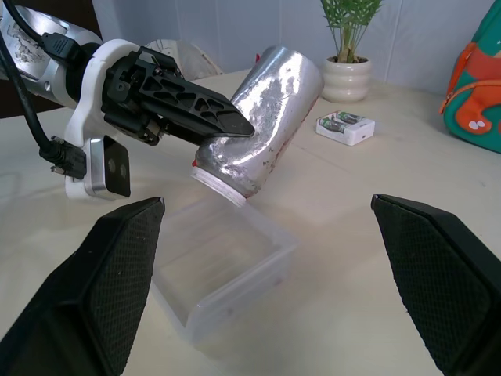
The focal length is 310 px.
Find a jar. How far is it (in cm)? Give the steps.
Location: (258, 122)
Opposite edges: (219, 184), (303, 56)
Span in pixels = sqrt((303 - 219)^2 + (184 - 56)^2) = 153 px
Physical span: about 10.3 cm
Distance from the camera = focal length * physical span / span in pixels = 310 * 10.3 / 153 = 20.9 cm
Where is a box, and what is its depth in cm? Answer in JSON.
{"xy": [228, 269], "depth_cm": 28.2}
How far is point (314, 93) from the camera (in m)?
0.215
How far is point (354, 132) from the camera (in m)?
0.493
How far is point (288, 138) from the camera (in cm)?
20.9
